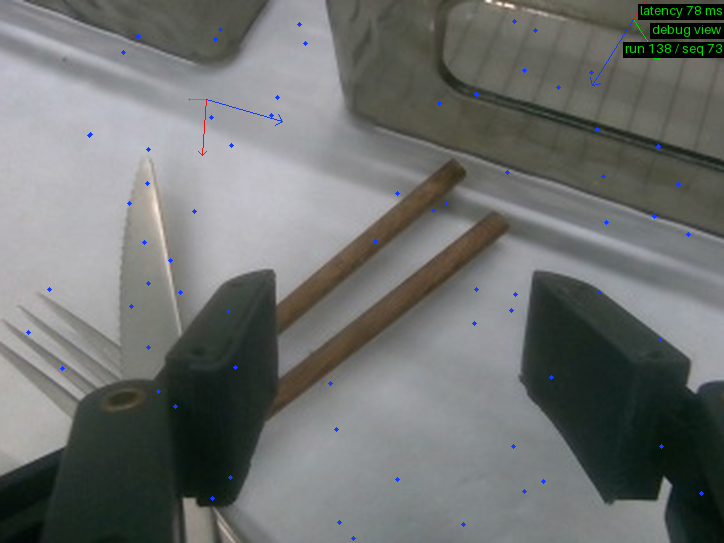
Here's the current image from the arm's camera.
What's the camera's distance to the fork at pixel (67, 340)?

15.1 cm

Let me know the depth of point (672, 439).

6.8 cm

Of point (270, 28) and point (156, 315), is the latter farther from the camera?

no

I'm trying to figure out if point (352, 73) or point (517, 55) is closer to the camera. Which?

point (517, 55)

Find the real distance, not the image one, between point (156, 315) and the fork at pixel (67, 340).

3.7 cm

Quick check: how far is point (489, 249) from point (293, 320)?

6.3 cm

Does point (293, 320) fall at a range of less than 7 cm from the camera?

no

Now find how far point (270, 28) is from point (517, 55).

10.6 cm

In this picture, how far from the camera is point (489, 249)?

15.1 cm

